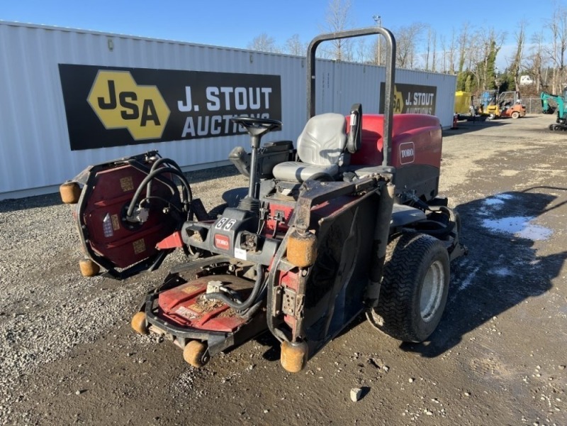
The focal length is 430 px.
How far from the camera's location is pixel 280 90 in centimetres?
1109

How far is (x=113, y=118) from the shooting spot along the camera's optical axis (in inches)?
322

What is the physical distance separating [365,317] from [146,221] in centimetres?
175

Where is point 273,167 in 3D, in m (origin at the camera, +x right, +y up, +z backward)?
(-0.09, 0.38, -3.68)

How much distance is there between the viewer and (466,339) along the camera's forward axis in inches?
118

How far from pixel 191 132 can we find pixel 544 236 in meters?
7.12

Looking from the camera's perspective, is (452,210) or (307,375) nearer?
(307,375)

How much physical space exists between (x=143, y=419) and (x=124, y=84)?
24.2ft

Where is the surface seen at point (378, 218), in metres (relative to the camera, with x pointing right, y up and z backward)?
(0.54, -0.03, -2.44)

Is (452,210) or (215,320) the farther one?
(452,210)

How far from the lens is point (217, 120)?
996cm

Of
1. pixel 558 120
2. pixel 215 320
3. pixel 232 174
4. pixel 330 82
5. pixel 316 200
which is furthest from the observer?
pixel 558 120

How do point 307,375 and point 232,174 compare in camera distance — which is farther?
point 232,174

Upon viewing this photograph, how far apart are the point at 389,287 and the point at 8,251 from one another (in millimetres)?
4170

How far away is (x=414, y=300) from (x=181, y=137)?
7739mm

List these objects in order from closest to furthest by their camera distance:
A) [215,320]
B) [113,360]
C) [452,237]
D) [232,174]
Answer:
[215,320]
[113,360]
[452,237]
[232,174]

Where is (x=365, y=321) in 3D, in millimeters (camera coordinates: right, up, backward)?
(610, -805, -3205)

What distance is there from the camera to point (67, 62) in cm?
752

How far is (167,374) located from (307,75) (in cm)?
273

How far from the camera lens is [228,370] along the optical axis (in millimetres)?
2643

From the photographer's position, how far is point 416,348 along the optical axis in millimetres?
2875

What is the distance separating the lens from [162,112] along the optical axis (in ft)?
29.3

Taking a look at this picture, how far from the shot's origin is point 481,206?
6562mm
